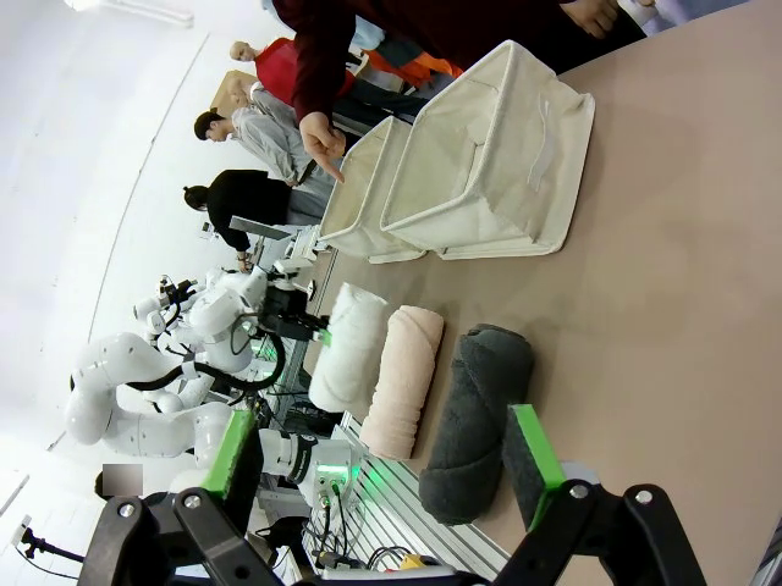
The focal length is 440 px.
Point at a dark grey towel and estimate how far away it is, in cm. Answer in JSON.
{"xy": [493, 363], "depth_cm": 41.9}
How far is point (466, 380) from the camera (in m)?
0.434
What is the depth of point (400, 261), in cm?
86.8
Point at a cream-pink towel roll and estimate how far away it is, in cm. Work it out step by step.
Location: (389, 427)
Opposite edges: (383, 457), (420, 308)
Apparent span = √((420 - 383)² + (457 - 308)²) = 154 px
True span ≈ 21.4 cm
Distance = focal length × true span / apparent span = 440 × 21.4 / 154 = 61.1 cm
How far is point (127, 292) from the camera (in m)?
4.109
